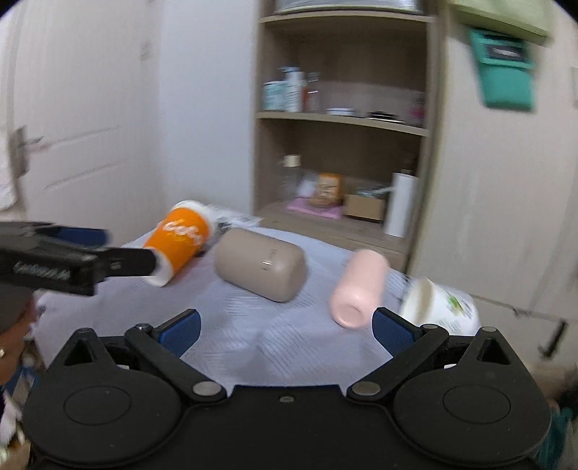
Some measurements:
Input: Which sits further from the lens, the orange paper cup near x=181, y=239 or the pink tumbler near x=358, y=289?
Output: the orange paper cup
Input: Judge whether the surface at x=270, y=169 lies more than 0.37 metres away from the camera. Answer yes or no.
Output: yes
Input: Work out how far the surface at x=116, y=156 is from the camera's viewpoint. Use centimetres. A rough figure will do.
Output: approximately 113 centimetres
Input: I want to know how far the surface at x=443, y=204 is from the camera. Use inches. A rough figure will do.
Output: approximately 21 inches
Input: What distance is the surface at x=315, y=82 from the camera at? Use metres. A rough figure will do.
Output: approximately 0.83 metres
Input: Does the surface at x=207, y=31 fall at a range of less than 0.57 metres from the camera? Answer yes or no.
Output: no
